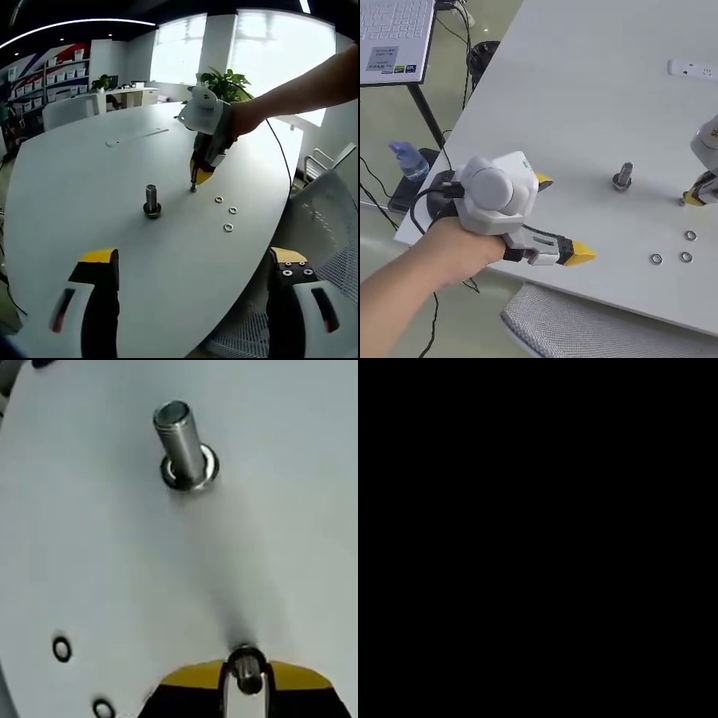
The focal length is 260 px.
(1) Any idea how far the spot at pixel x=269, y=622 is from the large bolt at x=184, y=444?
Solution: approximately 4.3in
(2) So how far is the spot at pixel x=197, y=552 from the spot at pixel x=110, y=409?
Solution: approximately 6.3in
(3) The spot at pixel x=110, y=409 further away than the spot at pixel x=344, y=556? Reply YES or NO.
Solution: YES
(4) please estimate depth for the large bolt at x=184, y=444
Solution: approximately 4.9in
(5) Find the distance between the spot at pixel x=344, y=556 and the spot at pixel x=349, y=465.
Solution: approximately 2.7in
(6) quick check: the spot at pixel x=269, y=622 or the spot at pixel x=292, y=457 closer to cam?
Solution: the spot at pixel x=269, y=622
(7) Tell me the distance from the viewpoint to the spot at pixel x=197, y=552.
Solution: approximately 6.3in
(8) How far off is the spot at pixel x=349, y=465 from whoever took this picture?
Solution: approximately 6.0in
